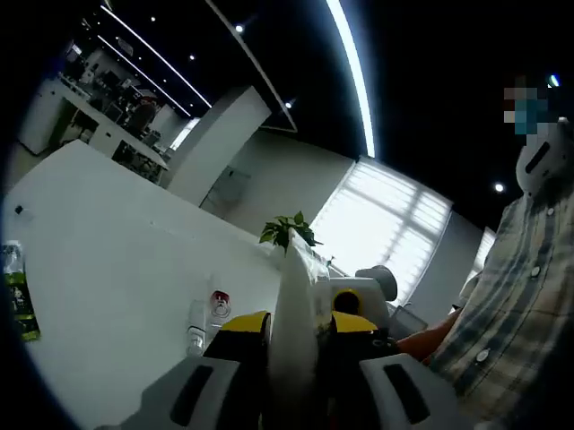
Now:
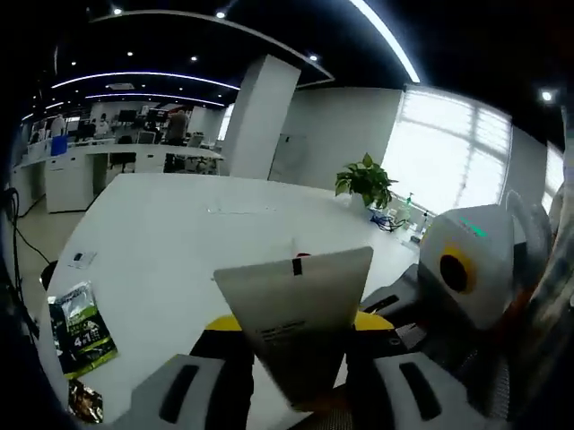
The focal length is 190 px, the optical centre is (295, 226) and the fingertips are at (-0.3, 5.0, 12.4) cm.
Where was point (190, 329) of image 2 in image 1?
[105, 338]
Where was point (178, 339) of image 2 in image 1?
[94, 344]
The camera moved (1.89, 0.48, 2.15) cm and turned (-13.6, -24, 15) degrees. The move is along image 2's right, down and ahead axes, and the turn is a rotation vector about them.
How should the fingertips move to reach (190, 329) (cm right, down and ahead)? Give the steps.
Same point in image 1: (105, 338)
Lens distortion: too large to triangulate
Estimated depth ≈ 19.9 cm
Right of the camera ≈ -14.2 cm
Down from the camera ≈ 13.9 cm
Offset = (right, down, depth) - fingertips = (-14.2, 13.9, 19.9) - (-0.3, 5.0, 12.4) = (-13.9, 8.9, 7.5) cm
If I closed now, would that point be between the fingertips? no
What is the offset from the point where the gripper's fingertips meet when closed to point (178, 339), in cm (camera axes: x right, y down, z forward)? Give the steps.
Same point in image 1: (94, 344)
Lens distortion: too large to triangulate
Estimated depth ≈ 17.7 cm
Right of the camera ≈ -15.2 cm
Down from the camera ≈ 14.5 cm
Offset = (right, down, depth) - fingertips = (-15.2, 14.5, 17.7) - (-0.3, 5.0, 12.4) = (-14.9, 9.5, 5.3) cm
If I closed now, would that point be between the fingertips? no
